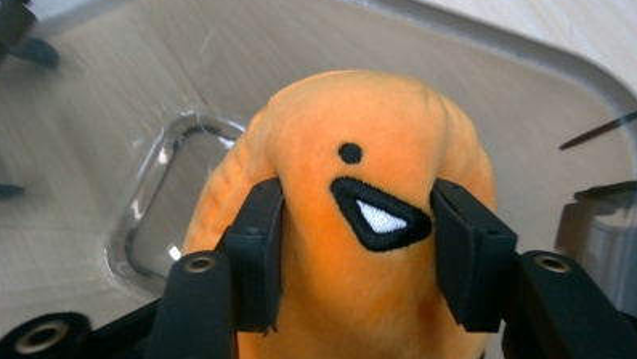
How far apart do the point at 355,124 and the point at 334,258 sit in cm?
3.6

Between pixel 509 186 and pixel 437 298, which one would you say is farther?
pixel 509 186

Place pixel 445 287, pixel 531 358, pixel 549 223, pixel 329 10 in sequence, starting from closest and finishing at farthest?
1. pixel 531 358
2. pixel 445 287
3. pixel 549 223
4. pixel 329 10

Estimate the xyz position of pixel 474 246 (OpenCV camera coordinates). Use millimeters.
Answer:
(33, 14, 73)

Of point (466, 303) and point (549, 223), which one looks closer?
point (466, 303)

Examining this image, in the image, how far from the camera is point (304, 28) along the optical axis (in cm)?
25.8

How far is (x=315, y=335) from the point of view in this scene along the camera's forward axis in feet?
0.304

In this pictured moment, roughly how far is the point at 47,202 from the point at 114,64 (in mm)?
107

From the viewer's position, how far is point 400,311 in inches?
3.57

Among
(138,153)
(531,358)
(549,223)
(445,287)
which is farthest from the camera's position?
(138,153)

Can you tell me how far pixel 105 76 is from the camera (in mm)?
255

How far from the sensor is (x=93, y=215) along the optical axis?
233 millimetres

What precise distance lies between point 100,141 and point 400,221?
0.235 meters

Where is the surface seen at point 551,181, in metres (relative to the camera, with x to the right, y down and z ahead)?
(0.154, 0.002, 0.227)

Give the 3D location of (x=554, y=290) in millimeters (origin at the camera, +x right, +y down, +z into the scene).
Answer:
(41, 20, 60)

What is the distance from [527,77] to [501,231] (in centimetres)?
22.2

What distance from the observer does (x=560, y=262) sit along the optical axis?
6.8cm

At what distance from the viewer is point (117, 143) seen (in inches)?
9.58

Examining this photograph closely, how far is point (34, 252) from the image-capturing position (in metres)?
0.227

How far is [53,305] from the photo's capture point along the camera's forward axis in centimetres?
21.8

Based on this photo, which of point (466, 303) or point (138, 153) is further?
point (138, 153)

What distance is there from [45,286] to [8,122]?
0.122 meters

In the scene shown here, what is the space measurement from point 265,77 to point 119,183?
0.123 m
